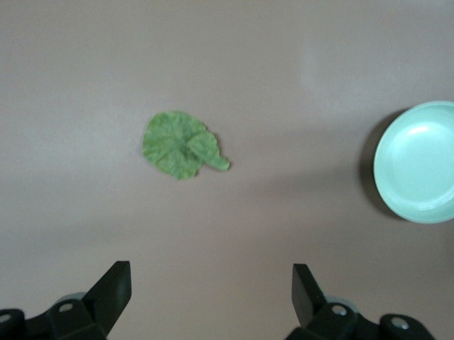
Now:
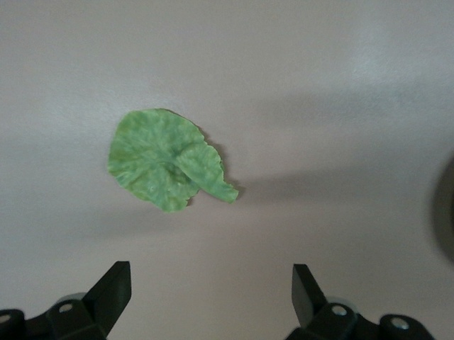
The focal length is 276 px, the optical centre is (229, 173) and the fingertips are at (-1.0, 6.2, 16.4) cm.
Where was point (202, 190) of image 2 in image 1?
[205, 164]
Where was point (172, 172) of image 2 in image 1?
[184, 153]
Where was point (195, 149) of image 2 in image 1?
[200, 136]
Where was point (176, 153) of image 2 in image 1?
[187, 139]
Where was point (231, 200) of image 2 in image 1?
[225, 169]
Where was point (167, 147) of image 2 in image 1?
[181, 136]
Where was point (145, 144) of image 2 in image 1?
[166, 135]
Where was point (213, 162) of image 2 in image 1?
[212, 144]
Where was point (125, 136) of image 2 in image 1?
[153, 130]
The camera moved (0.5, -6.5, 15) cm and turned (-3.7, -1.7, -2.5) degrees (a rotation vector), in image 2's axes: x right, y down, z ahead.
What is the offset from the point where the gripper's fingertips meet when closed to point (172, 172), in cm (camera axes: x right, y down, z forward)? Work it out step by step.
Same point in image 1: (184, 153)
Lens distortion: small
With the camera's turn undone = (184, 153) rotated by (3.7, 1.7, 2.5) degrees = (193, 133)
Disparity in y = 133 - 172 = -39 px
Pixels from centre = 133 - 173 = -40 px
Depth = (focal length * move down - pixels from centre * move ahead) / disparity = (276 * (-6.5) - (-40) * 15) / (-39) = (-1794 - (-600)) / (-39) = -1194 / (-39) = 30.6 cm
Right of the camera = (x - centre x) * depth / focal length = (172 - 229) * 30.6 / 276 = -6.3 cm
Down from the camera = (y - centre y) * depth / focal length = (172 - 173) * 30.6 / 276 = -0.1 cm
Offset = (right, down, depth) - fingertips = (-6.3, -0.1, 30.6) - (-1.0, 6.2, 16.4) = (-5.3, -6.3, 14.2) cm
Is that point where the fingertips would close? no
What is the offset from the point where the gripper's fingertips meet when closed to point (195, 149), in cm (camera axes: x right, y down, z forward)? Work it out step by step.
Same point in image 1: (200, 136)
Lens distortion: small
With the camera's turn undone = (200, 136) rotated by (3.7, 1.7, 2.5) degrees = (210, 117)
Disparity in y = 117 - 149 = -32 px
Pixels from centre = 117 - 173 = -56 px
Depth = (focal length * move down - pixels from centre * move ahead) / disparity = (276 * (-6.5) - (-56) * 15) / (-32) = (-1794 - (-840)) / (-32) = -954 / (-32) = 29.8 cm
Right of the camera = (x - centre x) * depth / focal length = (195 - 229) * 29.8 / 276 = -3.7 cm
Down from the camera = (y - centre y) * depth / focal length = (149 - 173) * 29.8 / 276 = -2.6 cm
Offset = (right, down, depth) - fingertips = (-3.7, -2.6, 29.8) - (-1.0, 6.2, 16.4) = (-2.7, -8.8, 13.4) cm
Is that point where the fingertips would close? no
